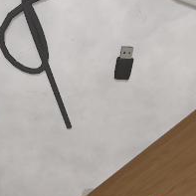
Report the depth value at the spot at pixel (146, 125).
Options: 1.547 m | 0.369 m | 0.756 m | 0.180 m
0.369 m
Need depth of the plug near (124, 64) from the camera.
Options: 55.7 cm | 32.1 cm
32.1 cm
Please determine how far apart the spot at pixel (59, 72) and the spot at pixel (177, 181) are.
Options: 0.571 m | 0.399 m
0.571 m
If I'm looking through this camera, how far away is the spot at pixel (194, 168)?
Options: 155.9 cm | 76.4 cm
76.4 cm
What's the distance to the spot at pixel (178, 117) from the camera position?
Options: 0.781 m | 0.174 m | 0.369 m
0.369 m
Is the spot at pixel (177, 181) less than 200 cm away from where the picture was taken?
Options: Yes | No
Yes
